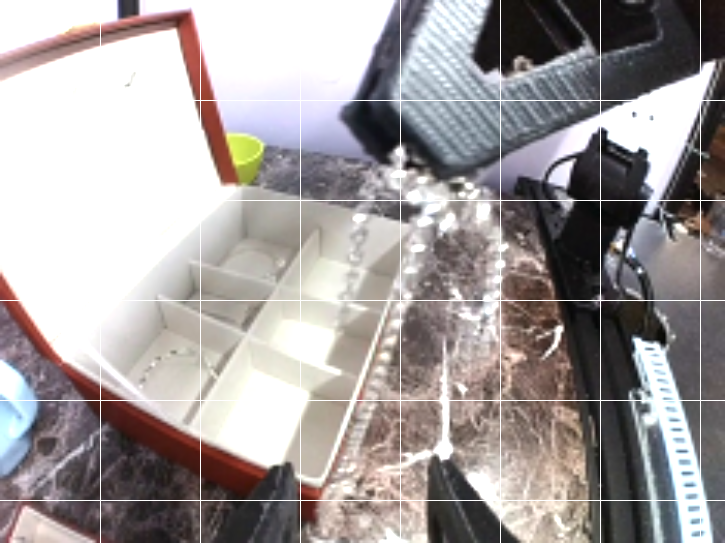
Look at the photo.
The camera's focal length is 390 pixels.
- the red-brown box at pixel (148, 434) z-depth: 18.5 cm
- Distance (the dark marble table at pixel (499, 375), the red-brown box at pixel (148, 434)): 24.9 cm
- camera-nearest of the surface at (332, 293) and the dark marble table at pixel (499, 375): the dark marble table at pixel (499, 375)
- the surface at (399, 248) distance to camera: 33.2 cm
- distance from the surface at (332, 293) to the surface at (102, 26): 27.7 cm
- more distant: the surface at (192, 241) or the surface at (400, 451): the surface at (192, 241)
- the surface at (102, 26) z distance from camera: 18.2 cm
